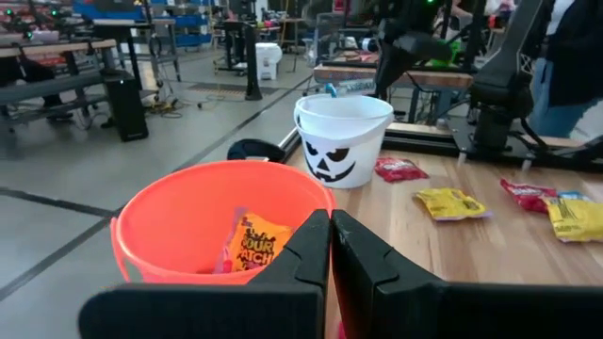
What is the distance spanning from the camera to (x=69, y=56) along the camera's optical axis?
3.122 metres

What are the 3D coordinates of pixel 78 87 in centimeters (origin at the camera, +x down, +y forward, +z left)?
(-83.7, 296.9, 221.1)

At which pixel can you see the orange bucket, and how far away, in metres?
[171, 221], 0.250 metres

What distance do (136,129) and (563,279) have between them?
10.711ft

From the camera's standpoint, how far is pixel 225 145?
2842 mm

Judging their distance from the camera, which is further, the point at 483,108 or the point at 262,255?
the point at 483,108

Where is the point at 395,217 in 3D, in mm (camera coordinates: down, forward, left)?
(60, 405, -122)

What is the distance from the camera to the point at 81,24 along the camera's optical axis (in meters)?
3.189

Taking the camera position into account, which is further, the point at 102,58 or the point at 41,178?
the point at 102,58

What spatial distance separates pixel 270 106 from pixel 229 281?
3956 millimetres

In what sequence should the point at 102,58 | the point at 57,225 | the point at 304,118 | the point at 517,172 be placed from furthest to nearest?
1. the point at 102,58
2. the point at 57,225
3. the point at 517,172
4. the point at 304,118

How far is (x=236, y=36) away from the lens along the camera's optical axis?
492.4 cm

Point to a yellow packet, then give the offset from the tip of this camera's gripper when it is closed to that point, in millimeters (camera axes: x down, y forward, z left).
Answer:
(256, 244), offset (45, 163, 52)

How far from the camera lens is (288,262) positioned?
67 mm

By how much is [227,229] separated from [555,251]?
37.0 centimetres

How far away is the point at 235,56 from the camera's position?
517.9 centimetres

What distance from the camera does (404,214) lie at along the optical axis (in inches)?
16.24

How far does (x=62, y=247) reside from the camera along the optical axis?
158.4cm

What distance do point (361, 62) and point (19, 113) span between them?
3.149m
